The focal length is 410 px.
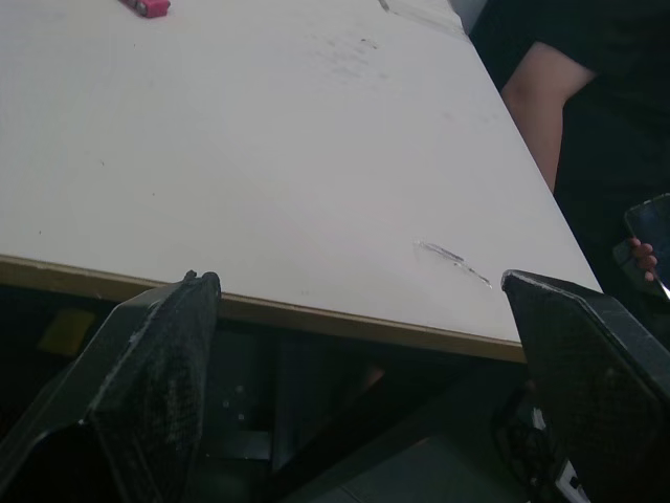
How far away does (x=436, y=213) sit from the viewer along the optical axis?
0.754 feet

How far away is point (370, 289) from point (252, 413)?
2.229ft

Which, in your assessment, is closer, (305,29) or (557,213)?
(557,213)

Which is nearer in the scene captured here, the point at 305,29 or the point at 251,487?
the point at 305,29

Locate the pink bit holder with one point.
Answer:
(146, 7)

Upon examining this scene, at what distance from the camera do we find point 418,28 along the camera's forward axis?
463mm

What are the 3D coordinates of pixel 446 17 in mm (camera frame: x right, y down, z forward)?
(146, -315, 535)

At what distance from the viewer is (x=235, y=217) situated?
176mm

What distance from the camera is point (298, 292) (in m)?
0.161

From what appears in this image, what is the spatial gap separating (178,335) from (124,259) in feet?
0.296

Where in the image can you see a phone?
(649, 240)

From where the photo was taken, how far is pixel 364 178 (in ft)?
0.748

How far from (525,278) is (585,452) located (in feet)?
0.124

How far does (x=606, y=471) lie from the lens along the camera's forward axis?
6.5 cm

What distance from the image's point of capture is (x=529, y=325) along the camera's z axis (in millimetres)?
91

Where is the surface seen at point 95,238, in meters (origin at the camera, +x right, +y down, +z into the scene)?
(-0.087, -0.007, 0.148)

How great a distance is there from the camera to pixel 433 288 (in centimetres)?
18.8

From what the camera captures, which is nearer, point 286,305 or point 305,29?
point 286,305
